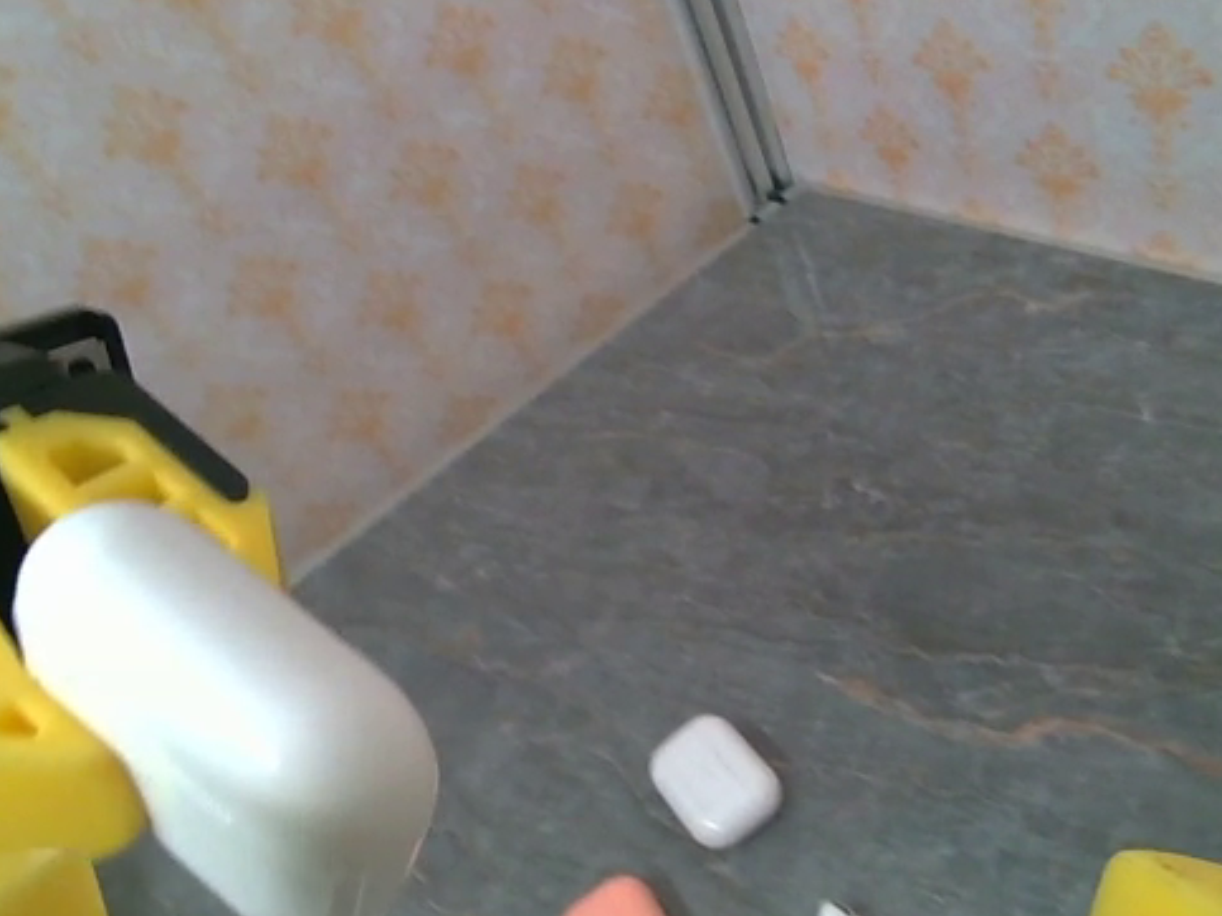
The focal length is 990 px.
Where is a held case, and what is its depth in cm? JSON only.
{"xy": [228, 712], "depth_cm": 10.8}
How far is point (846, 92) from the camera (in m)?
0.725
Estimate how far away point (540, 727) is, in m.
0.519
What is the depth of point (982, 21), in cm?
58.6
